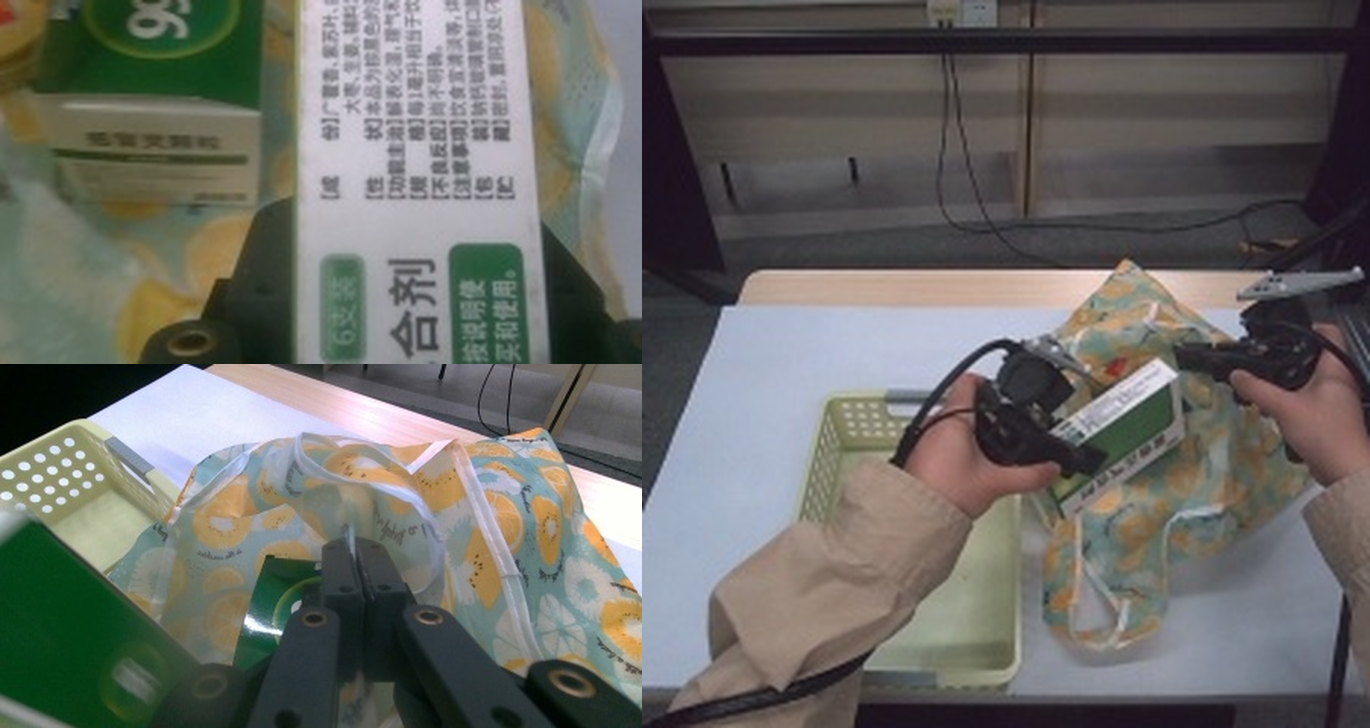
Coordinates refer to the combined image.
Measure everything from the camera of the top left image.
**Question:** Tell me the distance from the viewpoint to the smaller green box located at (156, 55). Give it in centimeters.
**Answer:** The camera is 20.5 cm from the smaller green box located at (156, 55).

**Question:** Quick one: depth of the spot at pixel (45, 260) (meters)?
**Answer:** 0.249 m, roughly.

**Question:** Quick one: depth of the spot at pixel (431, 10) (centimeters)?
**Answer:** It's 6.9 cm away.

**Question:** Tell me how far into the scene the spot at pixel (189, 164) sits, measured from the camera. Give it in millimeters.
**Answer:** The spot at pixel (189, 164) sits about 231 mm away.

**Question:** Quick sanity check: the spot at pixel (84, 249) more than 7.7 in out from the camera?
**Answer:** Yep

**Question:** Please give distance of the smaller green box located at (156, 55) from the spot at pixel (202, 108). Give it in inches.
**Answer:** Around 1.0 in.

